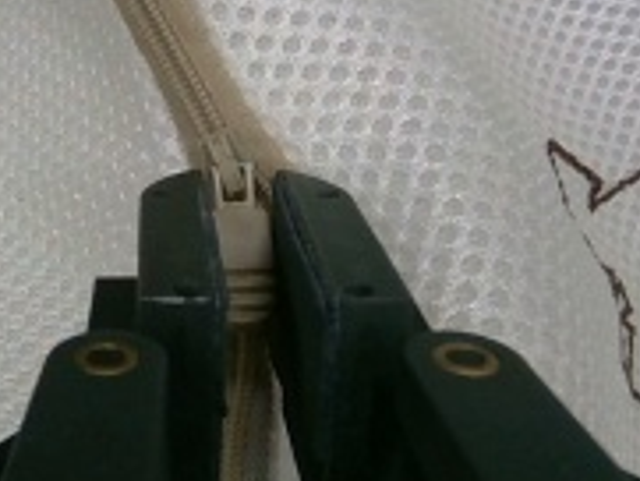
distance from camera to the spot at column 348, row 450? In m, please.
0.080 m
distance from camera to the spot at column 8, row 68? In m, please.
0.152 m
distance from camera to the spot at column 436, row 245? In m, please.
0.107 m
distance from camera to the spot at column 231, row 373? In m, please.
0.099 m
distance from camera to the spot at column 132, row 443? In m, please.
0.060 m
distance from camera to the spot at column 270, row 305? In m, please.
0.096 m
